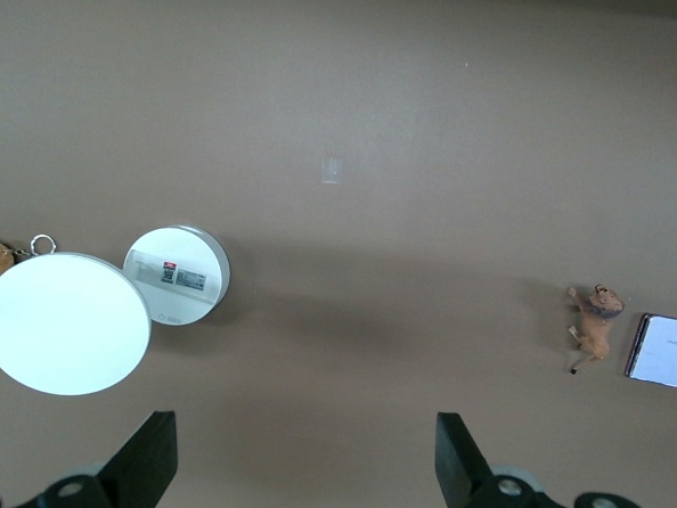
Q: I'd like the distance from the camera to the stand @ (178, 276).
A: About 519 mm
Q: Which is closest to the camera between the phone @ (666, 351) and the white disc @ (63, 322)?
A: The white disc
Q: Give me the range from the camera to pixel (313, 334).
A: About 561 mm
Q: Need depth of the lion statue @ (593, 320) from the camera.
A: About 507 mm
